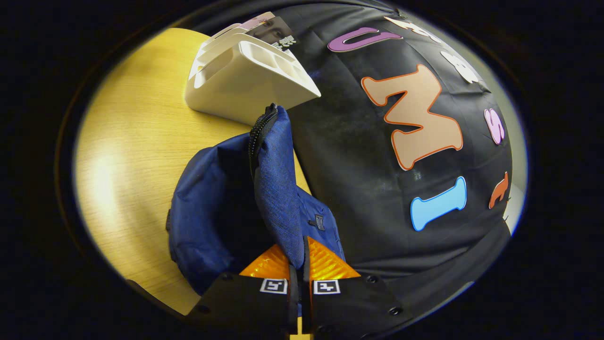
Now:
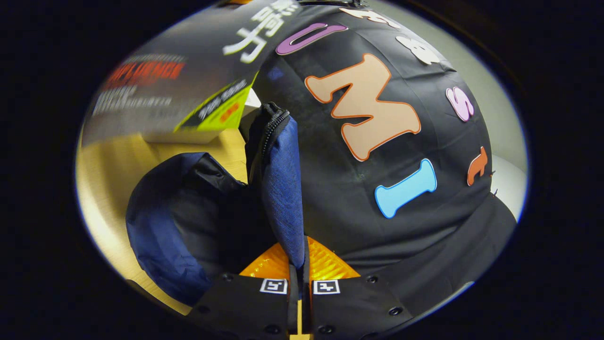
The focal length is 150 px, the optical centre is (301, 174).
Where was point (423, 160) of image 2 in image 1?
[459, 178]
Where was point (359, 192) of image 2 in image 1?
[397, 201]
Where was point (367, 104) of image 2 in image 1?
[419, 114]
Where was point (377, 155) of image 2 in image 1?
[420, 166]
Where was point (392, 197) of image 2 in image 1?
[425, 210]
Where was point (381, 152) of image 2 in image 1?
[424, 164]
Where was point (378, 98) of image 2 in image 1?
[429, 110]
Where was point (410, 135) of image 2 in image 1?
[452, 151]
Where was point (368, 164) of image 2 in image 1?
[410, 174]
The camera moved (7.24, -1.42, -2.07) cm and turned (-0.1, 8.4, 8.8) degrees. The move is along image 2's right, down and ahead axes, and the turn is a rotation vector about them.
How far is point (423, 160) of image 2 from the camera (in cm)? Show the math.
Match in image 1: (459, 178)
Lens distortion: too large to triangulate
Depth: about 43.0 cm
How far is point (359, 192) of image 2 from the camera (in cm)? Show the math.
Match in image 1: (397, 201)
Lens distortion: too large to triangulate
Depth: about 51.2 cm
